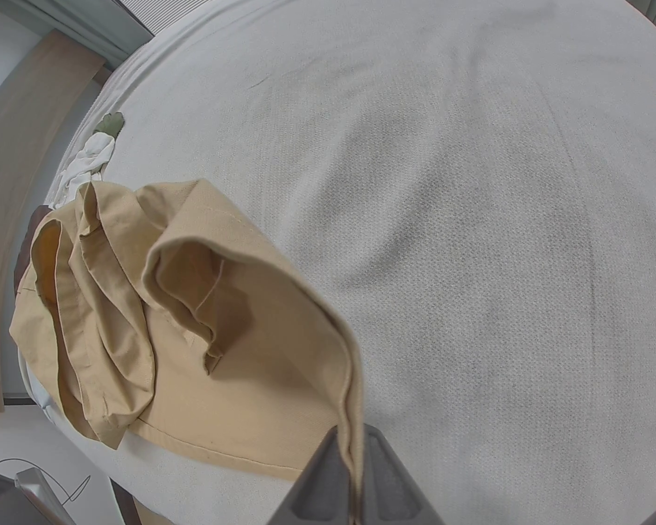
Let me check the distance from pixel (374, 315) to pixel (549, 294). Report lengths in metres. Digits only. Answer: 0.096
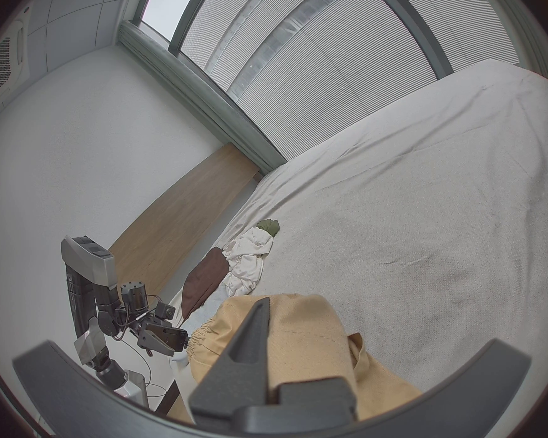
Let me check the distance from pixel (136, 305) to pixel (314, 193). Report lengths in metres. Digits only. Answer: 0.600
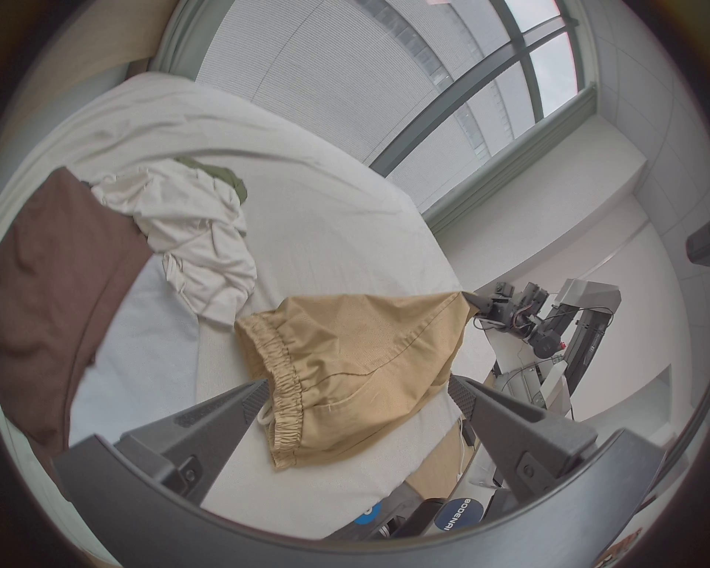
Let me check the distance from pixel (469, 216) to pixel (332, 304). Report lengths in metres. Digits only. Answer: 2.168
